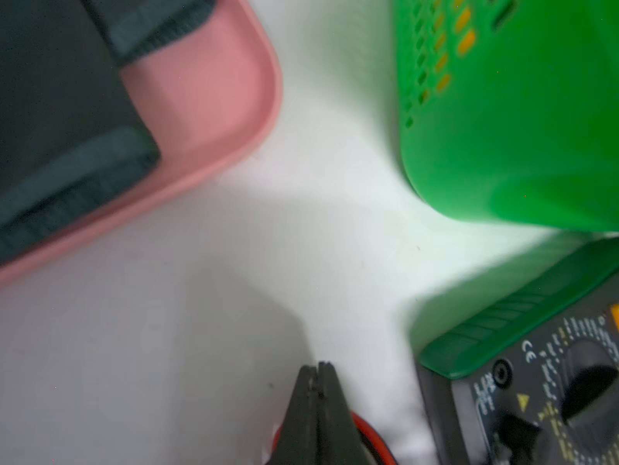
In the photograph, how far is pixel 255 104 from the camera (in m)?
0.10

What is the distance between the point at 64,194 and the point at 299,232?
0.07m

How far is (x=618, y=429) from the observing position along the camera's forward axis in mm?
107

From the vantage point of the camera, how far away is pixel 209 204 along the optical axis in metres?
0.10

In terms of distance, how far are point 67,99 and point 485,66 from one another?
0.388ft

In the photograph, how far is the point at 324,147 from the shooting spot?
115 millimetres

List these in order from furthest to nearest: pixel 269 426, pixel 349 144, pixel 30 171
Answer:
pixel 349 144 → pixel 269 426 → pixel 30 171

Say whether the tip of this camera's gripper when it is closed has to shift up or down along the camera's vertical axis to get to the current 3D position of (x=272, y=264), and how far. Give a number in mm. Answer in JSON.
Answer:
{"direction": "up", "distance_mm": 37}

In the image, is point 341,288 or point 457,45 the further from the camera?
point 341,288

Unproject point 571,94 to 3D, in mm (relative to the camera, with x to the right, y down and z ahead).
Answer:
(54, -27, 52)

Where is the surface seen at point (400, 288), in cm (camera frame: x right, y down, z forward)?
(4.1, 2.3, 11.5)

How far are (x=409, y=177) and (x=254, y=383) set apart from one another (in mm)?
102

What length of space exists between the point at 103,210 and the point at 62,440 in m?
0.06

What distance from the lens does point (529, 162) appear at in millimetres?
69

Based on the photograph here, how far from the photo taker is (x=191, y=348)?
0.09 meters

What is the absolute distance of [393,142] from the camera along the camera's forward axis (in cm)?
12.7

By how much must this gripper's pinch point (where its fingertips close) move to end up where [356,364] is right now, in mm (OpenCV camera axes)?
(16, 1, 9)

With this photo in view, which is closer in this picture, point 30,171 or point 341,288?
point 30,171

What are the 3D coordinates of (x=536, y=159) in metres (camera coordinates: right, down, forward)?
(0.060, -0.018, 0.067)

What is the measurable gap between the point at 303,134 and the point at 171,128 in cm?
5.1

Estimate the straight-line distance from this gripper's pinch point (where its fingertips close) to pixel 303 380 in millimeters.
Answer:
15

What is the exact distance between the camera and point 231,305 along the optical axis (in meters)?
0.10

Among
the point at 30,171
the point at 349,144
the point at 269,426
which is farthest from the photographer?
the point at 349,144

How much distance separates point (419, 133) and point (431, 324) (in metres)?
0.08

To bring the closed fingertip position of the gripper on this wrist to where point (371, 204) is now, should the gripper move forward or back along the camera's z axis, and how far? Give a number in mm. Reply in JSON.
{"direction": "forward", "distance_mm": 22}

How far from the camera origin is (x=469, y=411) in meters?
0.09

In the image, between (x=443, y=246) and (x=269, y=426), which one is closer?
(x=269, y=426)
